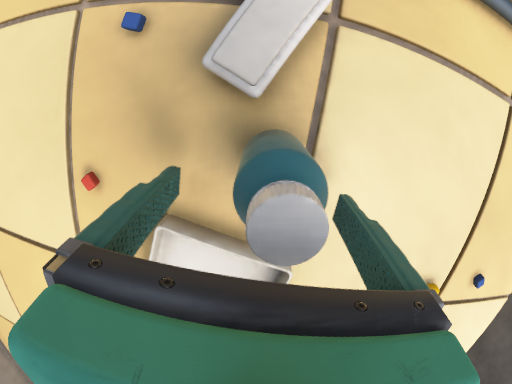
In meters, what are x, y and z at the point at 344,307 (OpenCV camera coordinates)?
(0.026, 0.035, 0.070)

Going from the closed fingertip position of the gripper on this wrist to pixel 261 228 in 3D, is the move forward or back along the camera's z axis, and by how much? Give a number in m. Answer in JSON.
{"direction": "back", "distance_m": 0.095}

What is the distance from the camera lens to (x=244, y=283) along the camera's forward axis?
7.5 centimetres

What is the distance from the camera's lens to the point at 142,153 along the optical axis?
0.235 m

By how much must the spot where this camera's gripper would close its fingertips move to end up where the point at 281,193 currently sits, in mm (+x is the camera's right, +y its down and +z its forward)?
(8, -1, -99)

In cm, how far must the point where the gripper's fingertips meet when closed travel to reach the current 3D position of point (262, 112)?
7.2

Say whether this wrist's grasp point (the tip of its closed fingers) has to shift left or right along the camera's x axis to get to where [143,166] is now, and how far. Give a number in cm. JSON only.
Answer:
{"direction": "left", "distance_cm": 11.2}

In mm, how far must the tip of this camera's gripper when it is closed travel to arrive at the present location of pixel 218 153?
58

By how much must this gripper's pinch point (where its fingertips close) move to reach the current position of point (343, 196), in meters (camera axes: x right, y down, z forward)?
(0.067, 0.002, -0.008)

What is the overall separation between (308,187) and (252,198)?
0.090 feet

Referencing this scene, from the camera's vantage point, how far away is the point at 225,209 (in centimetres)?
25.4

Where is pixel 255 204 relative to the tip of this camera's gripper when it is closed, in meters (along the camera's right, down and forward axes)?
(-0.003, 0.004, -0.093)

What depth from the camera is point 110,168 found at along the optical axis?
24.0 cm

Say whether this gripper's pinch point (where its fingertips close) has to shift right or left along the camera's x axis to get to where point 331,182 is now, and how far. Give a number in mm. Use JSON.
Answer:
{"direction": "right", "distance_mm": 69}

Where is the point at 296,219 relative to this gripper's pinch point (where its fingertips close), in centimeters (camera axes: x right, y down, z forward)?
(1.5, 1.0, -9.6)

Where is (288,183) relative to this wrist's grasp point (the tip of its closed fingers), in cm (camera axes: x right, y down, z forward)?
(1.2, -0.6, -8.9)

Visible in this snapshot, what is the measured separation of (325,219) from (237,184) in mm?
57

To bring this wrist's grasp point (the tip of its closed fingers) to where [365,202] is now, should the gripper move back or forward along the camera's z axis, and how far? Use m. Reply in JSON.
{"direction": "forward", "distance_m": 0.041}

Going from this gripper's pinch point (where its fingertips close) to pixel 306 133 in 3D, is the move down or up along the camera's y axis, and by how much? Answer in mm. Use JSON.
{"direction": "up", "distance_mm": 54}

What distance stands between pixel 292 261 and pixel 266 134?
11.1 cm
